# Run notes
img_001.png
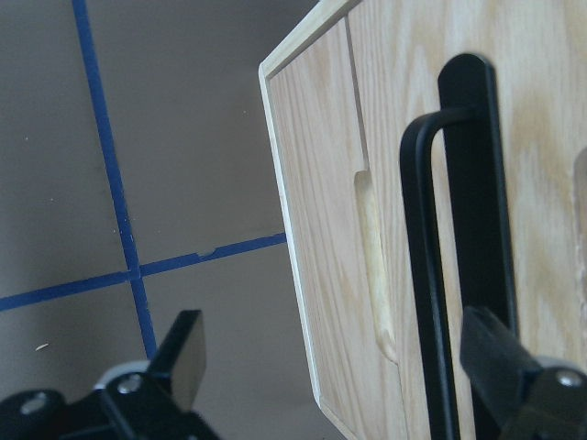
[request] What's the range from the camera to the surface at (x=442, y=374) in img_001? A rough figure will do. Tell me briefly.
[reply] The surface at (x=442, y=374) in img_001 sits about 167 millimeters away.
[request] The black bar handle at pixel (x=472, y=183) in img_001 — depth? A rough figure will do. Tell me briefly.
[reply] The depth is 179 millimeters.
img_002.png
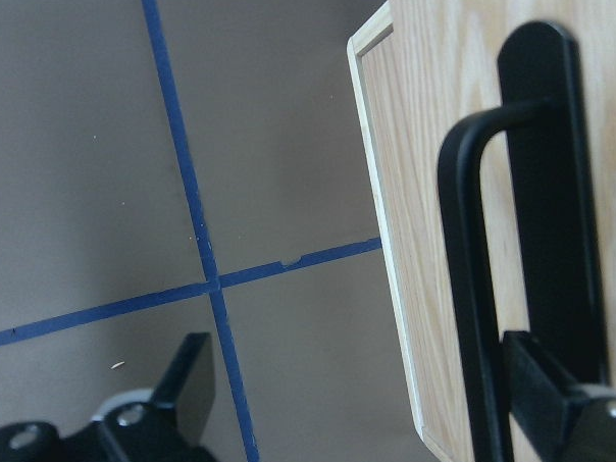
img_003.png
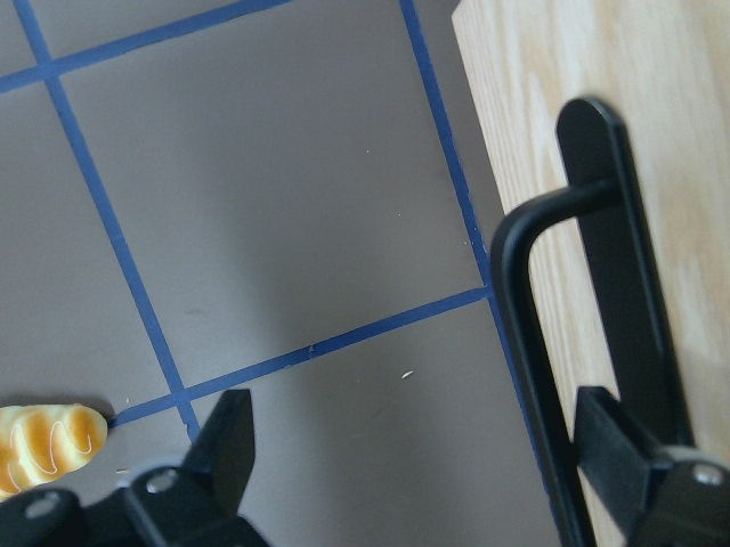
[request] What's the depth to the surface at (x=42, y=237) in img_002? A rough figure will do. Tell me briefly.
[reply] 336 millimeters.
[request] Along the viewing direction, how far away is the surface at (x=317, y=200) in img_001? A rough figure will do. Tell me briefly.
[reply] 336 millimeters or so.
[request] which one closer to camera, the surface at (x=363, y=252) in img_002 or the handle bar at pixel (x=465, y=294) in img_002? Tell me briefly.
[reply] The handle bar at pixel (x=465, y=294) in img_002 is closer to the camera.
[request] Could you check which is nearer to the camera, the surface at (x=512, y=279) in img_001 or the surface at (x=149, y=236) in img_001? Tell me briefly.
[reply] The surface at (x=512, y=279) in img_001 is closer to the camera.
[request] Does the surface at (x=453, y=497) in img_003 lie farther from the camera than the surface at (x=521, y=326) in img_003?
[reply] yes
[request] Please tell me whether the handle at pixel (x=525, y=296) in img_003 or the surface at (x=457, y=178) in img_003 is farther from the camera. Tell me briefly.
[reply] the surface at (x=457, y=178) in img_003
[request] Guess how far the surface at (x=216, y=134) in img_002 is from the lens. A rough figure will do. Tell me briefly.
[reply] Somewhere near 358 millimeters.
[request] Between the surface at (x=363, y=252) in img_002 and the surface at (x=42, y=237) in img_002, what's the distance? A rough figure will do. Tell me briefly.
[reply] roughly 237 millimeters
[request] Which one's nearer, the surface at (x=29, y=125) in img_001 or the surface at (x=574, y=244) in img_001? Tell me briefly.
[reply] the surface at (x=574, y=244) in img_001
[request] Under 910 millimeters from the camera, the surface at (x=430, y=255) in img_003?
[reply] yes
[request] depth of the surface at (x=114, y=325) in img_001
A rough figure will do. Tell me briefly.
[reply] That's 362 millimeters.
